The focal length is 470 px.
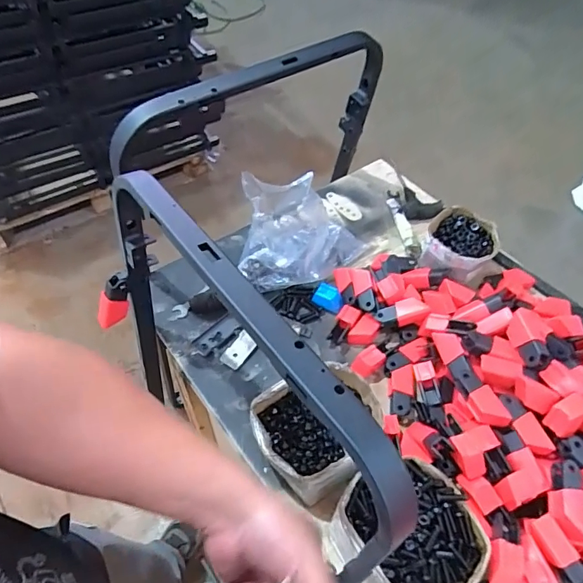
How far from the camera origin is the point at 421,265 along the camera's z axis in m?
0.853

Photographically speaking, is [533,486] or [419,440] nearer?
[533,486]

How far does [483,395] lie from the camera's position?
0.630 meters

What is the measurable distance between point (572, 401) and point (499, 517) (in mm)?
176

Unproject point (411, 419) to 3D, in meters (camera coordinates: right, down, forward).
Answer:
(0.177, 0.190, 0.684)

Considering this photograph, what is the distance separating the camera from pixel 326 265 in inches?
33.57

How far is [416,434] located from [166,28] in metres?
1.824

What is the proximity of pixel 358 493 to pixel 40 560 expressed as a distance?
358 millimetres

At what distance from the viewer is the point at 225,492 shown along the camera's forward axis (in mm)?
351

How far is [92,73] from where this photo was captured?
174.6 cm

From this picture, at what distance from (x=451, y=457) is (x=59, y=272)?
5.588ft

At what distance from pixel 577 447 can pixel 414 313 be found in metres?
0.282

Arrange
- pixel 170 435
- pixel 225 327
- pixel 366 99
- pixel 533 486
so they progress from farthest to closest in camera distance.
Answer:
pixel 366 99, pixel 225 327, pixel 533 486, pixel 170 435

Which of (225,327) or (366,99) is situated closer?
(225,327)

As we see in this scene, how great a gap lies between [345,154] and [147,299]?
1.784 ft

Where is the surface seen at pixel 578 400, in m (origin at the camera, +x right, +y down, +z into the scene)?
(0.368, 0.143, 0.607)

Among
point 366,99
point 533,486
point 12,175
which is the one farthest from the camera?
point 12,175

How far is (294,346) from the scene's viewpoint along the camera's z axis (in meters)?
0.380

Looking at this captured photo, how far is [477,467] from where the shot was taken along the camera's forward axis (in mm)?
597

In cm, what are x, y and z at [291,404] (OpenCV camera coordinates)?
(0.0, 16.1, 64.9)

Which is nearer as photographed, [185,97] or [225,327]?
[185,97]

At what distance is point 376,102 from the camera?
104.85 inches

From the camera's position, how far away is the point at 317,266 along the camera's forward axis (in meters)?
0.827
